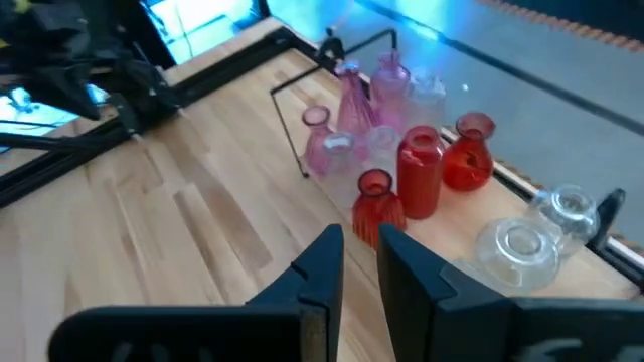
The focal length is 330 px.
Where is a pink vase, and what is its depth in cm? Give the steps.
Pixel: (356, 115)
Edges: (336, 69), (368, 149)
Apparent size = √((368 − 336)² + (149 − 69)²) = 86 px
True size ≈ 11.1 cm
Distance = focal length × true size / apparent size = 330 × 11.1 / 86 = 42.6 cm
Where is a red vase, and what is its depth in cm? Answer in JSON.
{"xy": [468, 157], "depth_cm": 40.7}
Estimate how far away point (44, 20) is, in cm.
39.7
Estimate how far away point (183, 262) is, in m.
0.501
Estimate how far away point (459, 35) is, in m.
2.146
